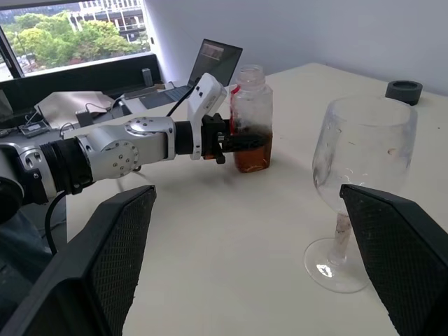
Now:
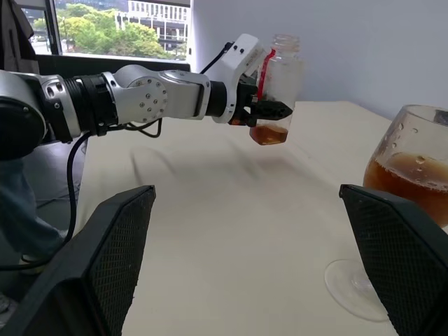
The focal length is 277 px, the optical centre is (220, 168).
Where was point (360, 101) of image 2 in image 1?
[328, 62]
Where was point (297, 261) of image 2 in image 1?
[279, 250]
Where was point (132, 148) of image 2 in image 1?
hidden
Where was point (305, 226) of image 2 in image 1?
[284, 213]
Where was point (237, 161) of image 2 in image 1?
hidden
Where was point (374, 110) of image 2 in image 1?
[343, 69]
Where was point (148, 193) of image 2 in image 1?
on the gripper
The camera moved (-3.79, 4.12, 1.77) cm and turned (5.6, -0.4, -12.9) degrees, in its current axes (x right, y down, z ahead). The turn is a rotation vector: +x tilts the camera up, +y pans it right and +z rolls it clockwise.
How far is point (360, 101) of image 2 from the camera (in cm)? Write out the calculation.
Match in image 1: (328, 62)
Lens distortion: small
With the camera's turn undone = (328, 62) rotated by (-5.6, 0.4, 12.9) degrees = (345, 117)
Shift in y = 117 − 101 = 16 px
Pixels from centre = 117 − 168 = -51 px
Depth = (focal length × move down − pixels from centre × move ahead) ÷ shift = (277 × 4.12 − (-51) × 1.77) ÷ 16 = (1141.24 − (-90.27)) ÷ 16 = 1231.51 ÷ 16 = 77.0 cm
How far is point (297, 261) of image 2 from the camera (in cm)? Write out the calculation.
Match in image 1: (279, 250)
Lens distortion: small
With the camera's turn undone = (279, 250) rotated by (-5.6, 0.4, 12.9) degrees = (260, 292)
Shift in x = 260 − 297 = -37 px
Pixels from centre = 260 − 220 = 40 px
Depth = (focal length × move right − pixels from centre × move ahead) ÷ shift = (277 × (-3.79) − 40 × 1.77) ÷ (-37) = (-1049.83 − 70.8) ÷ (-37) = -1120.63 ÷ (-37) = 30.3 cm
